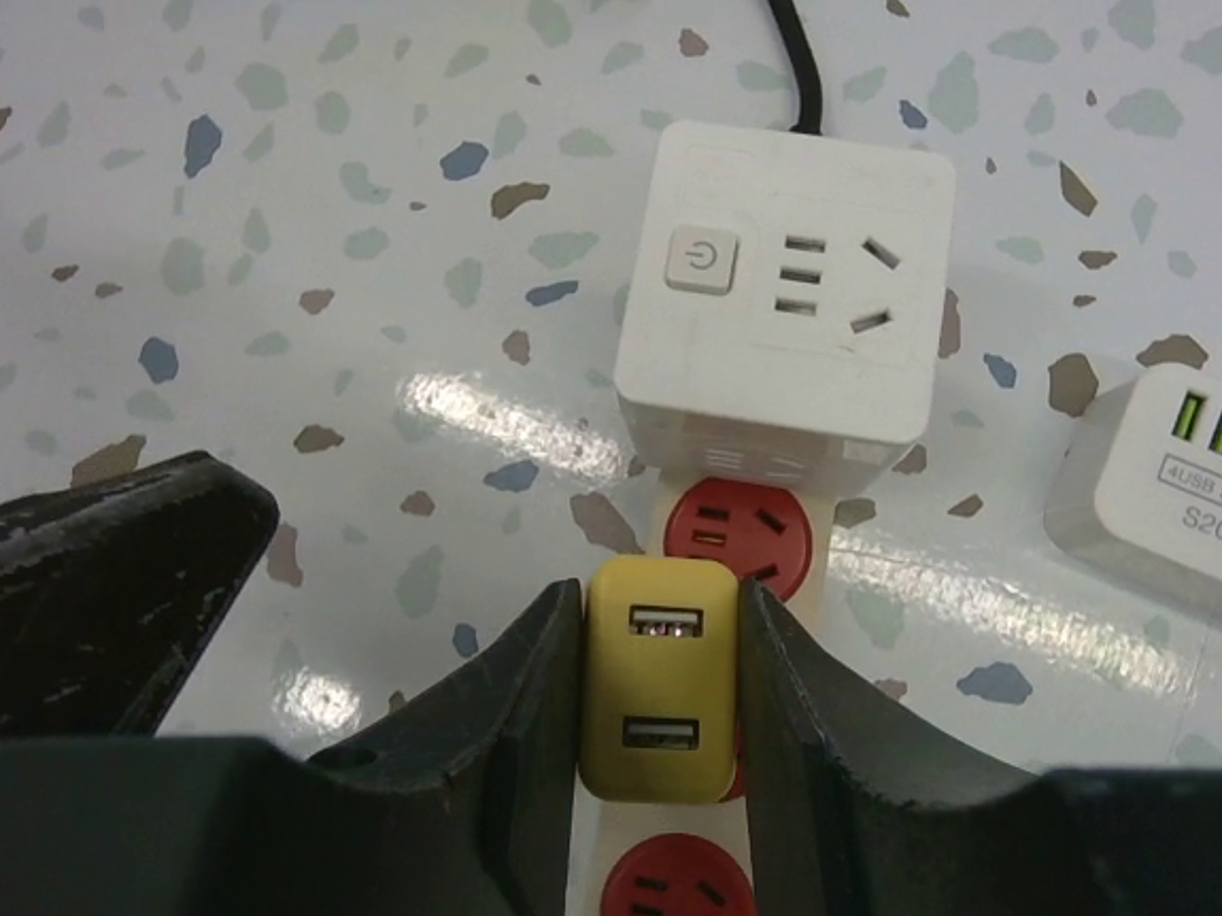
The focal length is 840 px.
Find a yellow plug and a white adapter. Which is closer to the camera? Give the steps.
Yellow plug: at (657, 723), depth ≈ 13.3 cm
White adapter: at (785, 300), depth ≈ 15.5 cm
Compare the depths: 13.3 < 15.5
Answer: yellow plug
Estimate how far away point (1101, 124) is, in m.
0.251
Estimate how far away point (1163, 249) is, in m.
0.244
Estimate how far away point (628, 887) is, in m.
0.197
